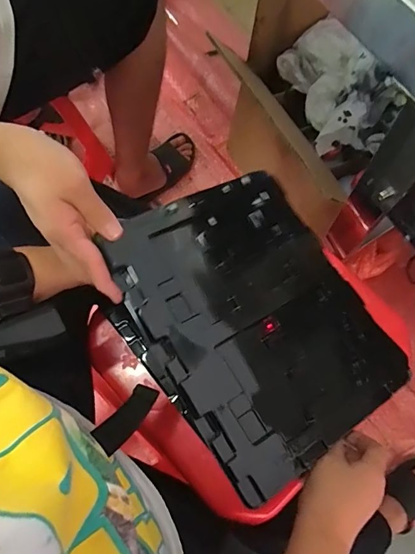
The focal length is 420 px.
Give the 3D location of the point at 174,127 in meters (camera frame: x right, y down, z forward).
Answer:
(-0.095, -0.422, 1.179)

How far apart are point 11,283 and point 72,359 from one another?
150 mm

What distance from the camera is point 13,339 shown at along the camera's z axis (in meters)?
0.34

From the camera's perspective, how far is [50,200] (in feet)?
1.06

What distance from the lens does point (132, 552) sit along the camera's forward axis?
0.22m

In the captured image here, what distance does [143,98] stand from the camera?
91.8 centimetres

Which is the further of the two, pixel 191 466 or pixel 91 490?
pixel 191 466

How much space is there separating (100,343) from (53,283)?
115mm

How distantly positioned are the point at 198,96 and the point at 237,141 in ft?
0.76

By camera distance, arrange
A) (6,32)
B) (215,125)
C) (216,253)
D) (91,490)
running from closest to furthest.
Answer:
(91,490)
(216,253)
(6,32)
(215,125)

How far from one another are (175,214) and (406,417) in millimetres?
769

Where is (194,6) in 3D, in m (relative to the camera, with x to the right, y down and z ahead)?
(-0.040, -0.813, 1.255)

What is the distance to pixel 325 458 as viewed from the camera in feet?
1.20

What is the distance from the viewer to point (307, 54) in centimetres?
81.0

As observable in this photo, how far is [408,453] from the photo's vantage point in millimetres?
882

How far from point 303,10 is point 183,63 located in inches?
20.06

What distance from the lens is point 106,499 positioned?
8.97 inches

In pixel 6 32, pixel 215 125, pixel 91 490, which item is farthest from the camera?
pixel 215 125

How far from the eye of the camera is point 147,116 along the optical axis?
95.7 cm

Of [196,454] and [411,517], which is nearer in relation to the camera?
[196,454]

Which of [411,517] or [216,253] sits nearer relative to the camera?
[216,253]

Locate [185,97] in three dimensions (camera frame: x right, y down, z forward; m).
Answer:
(-0.061, -0.496, 1.151)

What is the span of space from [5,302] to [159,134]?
37.05 inches
